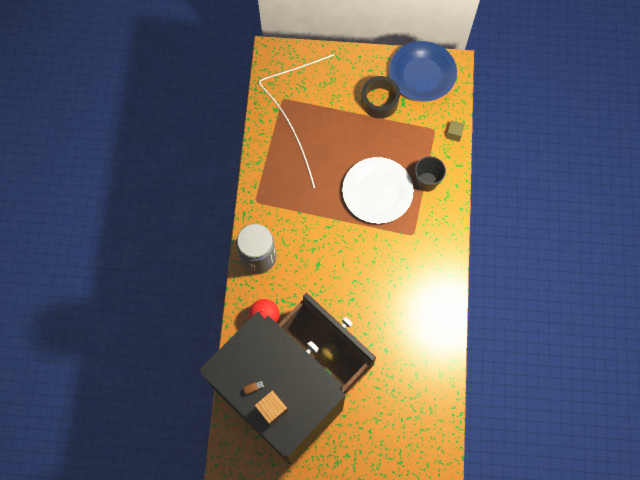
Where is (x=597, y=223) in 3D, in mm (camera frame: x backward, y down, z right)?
(-2829, -54, 910)

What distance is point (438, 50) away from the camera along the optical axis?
7.453 ft

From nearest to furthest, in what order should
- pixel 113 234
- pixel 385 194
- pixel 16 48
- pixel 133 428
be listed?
pixel 385 194 → pixel 133 428 → pixel 113 234 → pixel 16 48

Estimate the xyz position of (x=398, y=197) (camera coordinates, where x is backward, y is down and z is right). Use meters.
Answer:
(-2.157, -0.106, 0.196)

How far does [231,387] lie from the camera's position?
1.75 metres

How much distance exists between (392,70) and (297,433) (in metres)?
1.01

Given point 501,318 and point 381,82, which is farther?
point 501,318

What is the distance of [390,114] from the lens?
2224 millimetres

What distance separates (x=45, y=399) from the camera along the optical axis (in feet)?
8.72

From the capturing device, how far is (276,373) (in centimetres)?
176.3

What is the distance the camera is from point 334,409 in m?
1.79

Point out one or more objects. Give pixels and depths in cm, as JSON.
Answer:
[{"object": "block", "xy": [455, 131], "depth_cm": 217.9}, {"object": "cup", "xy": [429, 173], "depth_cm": 217.8}]

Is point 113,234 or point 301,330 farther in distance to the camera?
point 113,234

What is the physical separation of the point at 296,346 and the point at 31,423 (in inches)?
48.44

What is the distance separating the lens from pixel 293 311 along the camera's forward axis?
1.97m

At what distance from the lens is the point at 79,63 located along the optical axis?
301.8 centimetres

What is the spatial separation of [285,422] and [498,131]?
156.1 cm

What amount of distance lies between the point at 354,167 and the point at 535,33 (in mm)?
1236
